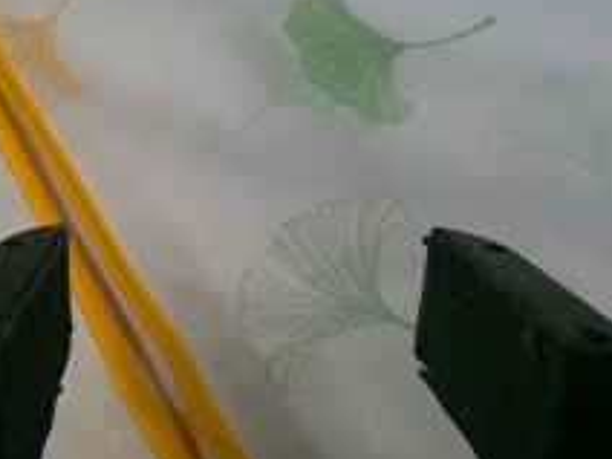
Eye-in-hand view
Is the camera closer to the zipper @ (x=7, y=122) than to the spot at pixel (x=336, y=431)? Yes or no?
no
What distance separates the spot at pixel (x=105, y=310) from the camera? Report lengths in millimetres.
About 146 millimetres.
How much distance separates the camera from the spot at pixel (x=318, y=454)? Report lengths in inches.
It's roughly 5.3 inches from the lens.
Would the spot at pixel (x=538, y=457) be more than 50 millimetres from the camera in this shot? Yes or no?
yes
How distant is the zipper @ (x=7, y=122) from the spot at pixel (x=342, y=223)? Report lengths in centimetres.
About 9.8 centimetres.
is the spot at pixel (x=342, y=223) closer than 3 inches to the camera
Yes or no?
no
